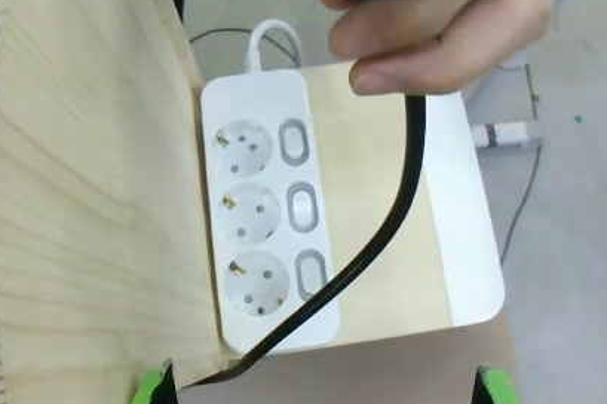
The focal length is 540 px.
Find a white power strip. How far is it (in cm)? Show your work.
Pixel: (263, 174)
Edge pixels: (211, 216), (322, 203)
Apparent size = sqrt((322 - 211)^2 + (216 - 203)^2) = 112 px
True size ≈ 6.7 cm
Distance = focal length * true size / apparent size = 540 * 6.7 / 112 = 32.3 cm
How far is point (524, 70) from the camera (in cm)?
141.8
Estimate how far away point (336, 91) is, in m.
0.372
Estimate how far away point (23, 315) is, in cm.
8.7
